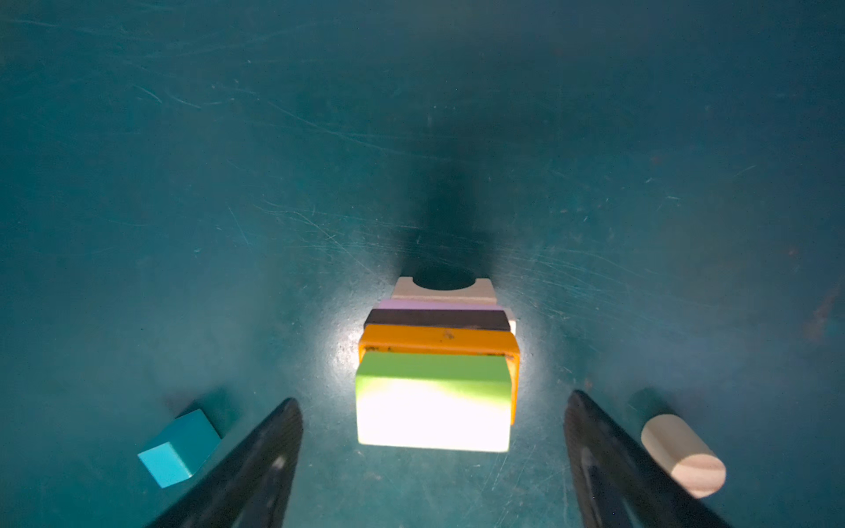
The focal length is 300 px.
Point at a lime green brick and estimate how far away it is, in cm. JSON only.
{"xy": [429, 400], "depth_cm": 9.4}
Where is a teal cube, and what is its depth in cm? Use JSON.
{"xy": [180, 449], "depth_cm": 20.8}
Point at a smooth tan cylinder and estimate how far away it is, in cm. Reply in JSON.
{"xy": [676, 448], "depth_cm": 18.0}
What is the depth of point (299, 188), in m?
0.183
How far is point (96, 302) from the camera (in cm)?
21.5
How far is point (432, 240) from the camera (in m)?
0.185
